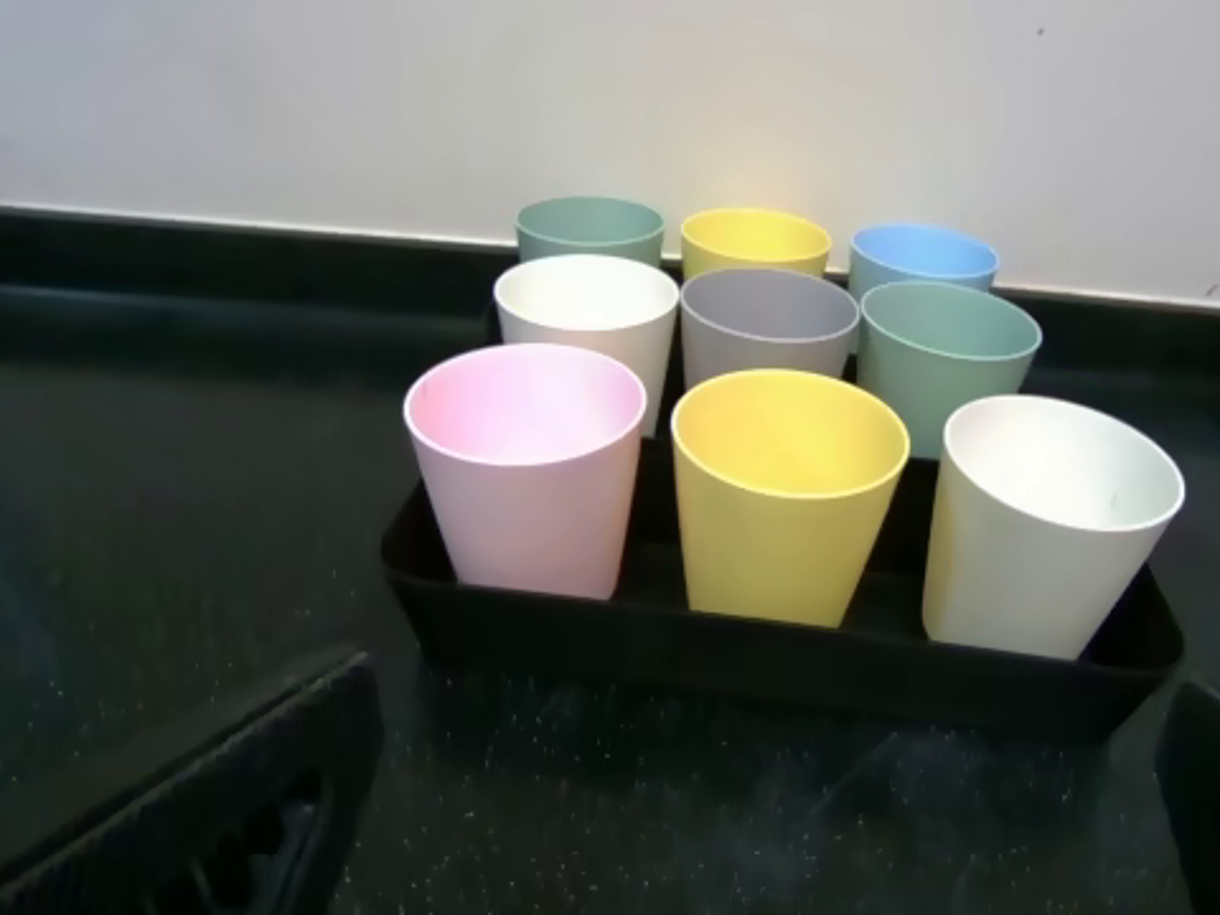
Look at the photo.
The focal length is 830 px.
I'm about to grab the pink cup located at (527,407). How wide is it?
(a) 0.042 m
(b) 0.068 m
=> (b)
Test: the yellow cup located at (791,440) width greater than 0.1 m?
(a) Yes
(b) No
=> (b)
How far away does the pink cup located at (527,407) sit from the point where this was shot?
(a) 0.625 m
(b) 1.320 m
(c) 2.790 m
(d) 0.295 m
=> (d)
